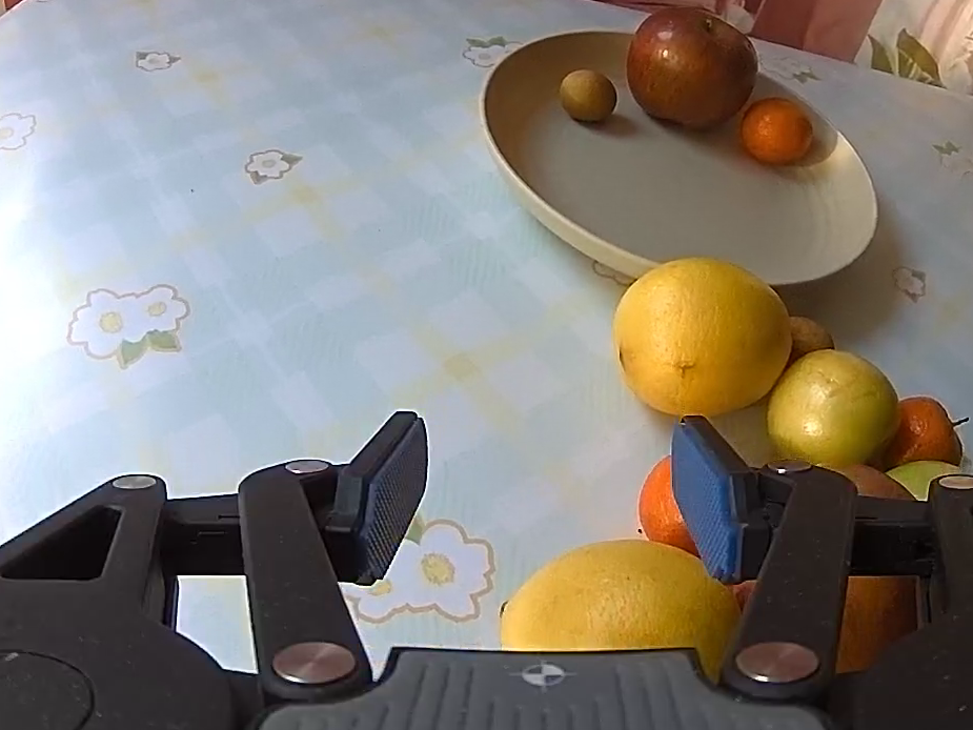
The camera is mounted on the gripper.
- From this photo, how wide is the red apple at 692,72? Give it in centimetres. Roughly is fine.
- Around 7 centimetres across.
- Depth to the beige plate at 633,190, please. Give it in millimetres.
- It's 365 millimetres away.
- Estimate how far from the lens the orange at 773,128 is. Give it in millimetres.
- The camera is 390 millimetres from the orange at 773,128.
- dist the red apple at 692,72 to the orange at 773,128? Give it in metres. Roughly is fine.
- That's roughly 0.05 metres.
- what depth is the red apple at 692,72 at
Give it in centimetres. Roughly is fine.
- It's roughly 38 centimetres from the lens.
